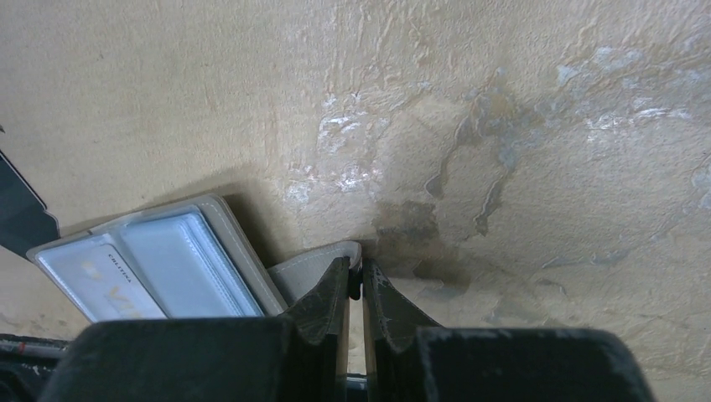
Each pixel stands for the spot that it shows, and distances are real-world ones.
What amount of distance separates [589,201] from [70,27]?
0.200 metres

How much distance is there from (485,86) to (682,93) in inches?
1.96

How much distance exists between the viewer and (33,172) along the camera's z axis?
0.622ft

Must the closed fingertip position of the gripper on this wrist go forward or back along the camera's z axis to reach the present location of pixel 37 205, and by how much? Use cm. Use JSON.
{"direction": "forward", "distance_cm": 5.2}

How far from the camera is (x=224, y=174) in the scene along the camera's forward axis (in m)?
0.152

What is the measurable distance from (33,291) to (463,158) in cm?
30.2

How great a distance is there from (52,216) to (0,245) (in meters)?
0.071

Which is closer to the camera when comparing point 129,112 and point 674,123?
point 674,123

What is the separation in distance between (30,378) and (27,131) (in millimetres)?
270

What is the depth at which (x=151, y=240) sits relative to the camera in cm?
16.2

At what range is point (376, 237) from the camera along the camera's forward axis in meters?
0.144

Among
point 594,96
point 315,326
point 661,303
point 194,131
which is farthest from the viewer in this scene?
point 194,131

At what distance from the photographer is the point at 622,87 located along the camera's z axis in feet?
0.320

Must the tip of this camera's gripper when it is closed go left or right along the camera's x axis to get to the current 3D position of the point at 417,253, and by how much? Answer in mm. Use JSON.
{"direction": "right", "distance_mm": 24}

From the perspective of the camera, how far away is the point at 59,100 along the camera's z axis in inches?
6.31

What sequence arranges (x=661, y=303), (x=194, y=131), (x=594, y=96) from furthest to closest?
(x=194, y=131) → (x=661, y=303) → (x=594, y=96)

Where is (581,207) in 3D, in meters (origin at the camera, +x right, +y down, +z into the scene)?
(0.070, 0.000, 0.115)

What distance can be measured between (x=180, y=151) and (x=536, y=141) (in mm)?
137

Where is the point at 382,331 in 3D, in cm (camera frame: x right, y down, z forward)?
(0.4, 2.6, 7.5)

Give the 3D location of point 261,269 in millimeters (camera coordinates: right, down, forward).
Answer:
(-44, 27, 157)

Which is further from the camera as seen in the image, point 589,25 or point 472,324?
point 472,324

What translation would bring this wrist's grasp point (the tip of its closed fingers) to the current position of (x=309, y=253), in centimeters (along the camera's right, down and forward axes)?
(-2.1, -0.6, 1.0)

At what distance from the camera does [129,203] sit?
178mm

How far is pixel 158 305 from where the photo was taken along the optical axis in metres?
0.187

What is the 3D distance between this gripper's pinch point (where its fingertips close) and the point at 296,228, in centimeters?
3.1

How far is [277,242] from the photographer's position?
0.161m

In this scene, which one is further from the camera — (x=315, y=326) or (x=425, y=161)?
(x=425, y=161)
